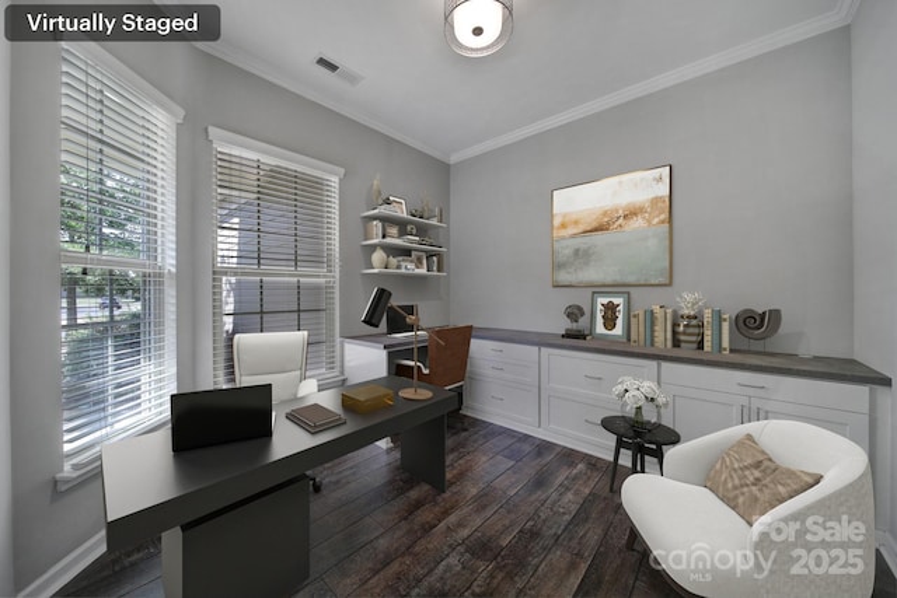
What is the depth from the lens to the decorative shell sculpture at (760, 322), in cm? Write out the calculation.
Opposite edges: (733, 323), (781, 323)
True size parallel to the image plane ≈ 33.3 cm
Size in pixels = 781 - 733 = 48 px
Focal length ≈ 320 px
Distance = focal length * true size / size in pixels = 320 * 33.3 / 48 = 222.0 cm
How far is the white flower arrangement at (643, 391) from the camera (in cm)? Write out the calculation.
Opposite edges: (613, 395), (666, 395)
True size parallel to the image plane ≈ 30.8 cm
Size in pixels = 666 - 613 = 53 px
Distance = focal length * true size / size in pixels = 320 * 30.8 / 53 = 186.0 cm
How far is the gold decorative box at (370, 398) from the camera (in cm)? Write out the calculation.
Opposite edges: (341, 404), (393, 391)
True size parallel to the image plane ≈ 27.8 cm
Size in pixels = sqrt((393 - 341)^2 + (404 - 391)^2) = 54 px
Distance = focal length * true size / size in pixels = 320 * 27.8 / 54 = 164.7 cm
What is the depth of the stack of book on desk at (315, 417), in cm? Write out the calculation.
Opposite edges: (285, 414), (345, 421)
True size parallel to the image plane ≈ 28.0 cm
Size in pixels = sqrt((345 - 285)^2 + (421 - 414)^2) = 60 px
Distance = focal length * true size / size in pixels = 320 * 28.0 / 60 = 149.3 cm
